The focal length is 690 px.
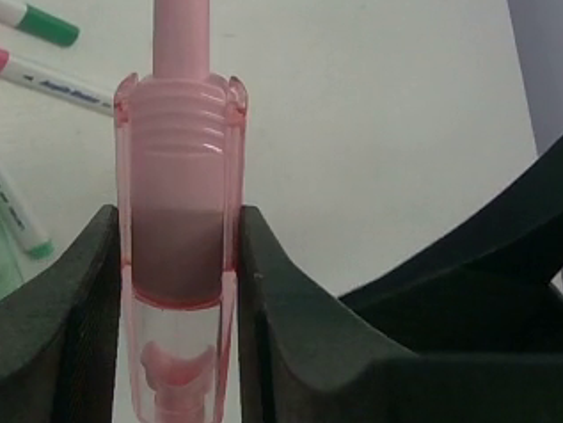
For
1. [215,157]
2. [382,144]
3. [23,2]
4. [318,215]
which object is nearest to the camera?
[215,157]

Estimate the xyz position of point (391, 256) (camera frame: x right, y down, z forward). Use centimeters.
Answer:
(8.0, 3.2, 52.8)

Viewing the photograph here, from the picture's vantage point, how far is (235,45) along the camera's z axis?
1.411 feet

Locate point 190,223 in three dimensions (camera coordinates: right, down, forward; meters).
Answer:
(-0.018, 0.002, 0.138)

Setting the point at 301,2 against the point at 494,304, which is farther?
the point at 301,2

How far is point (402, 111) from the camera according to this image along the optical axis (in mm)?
556

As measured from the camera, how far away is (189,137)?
0.432 ft

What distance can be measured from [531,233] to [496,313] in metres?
0.027

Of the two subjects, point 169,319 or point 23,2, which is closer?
point 169,319

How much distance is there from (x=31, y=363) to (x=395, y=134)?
49.3cm

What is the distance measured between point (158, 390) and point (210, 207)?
0.045 meters

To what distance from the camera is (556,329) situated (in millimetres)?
209

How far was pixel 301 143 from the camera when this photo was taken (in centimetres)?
46.6

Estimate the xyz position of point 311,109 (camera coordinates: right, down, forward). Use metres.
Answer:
(0.020, -0.071, 0.477)

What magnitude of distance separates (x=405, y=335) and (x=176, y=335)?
0.076 m

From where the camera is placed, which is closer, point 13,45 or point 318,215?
point 13,45

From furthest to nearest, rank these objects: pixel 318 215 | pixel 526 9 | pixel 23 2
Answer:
pixel 526 9, pixel 318 215, pixel 23 2

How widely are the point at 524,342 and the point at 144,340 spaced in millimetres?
121

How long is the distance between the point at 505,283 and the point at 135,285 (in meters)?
0.107

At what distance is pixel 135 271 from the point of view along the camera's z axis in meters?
0.144

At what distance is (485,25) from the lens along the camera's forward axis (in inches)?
26.46

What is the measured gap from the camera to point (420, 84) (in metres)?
0.578

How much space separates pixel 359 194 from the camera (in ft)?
1.659
